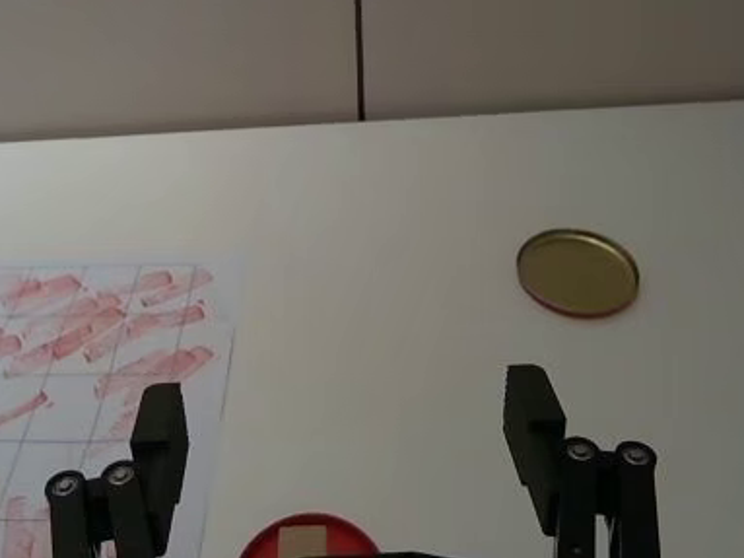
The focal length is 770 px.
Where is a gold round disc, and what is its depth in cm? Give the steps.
Position in the image: (579, 273)
Opposite edges: (519, 274), (638, 274)
Size in pixels = 638 - 519 = 119 px
Real size ≈ 6.6 cm
Depth = focal length · real size / size in pixels = 770 · 6.6 / 119 = 42.7 cm
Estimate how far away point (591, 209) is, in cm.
47.7
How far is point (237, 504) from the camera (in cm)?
34.4
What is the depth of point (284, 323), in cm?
42.0
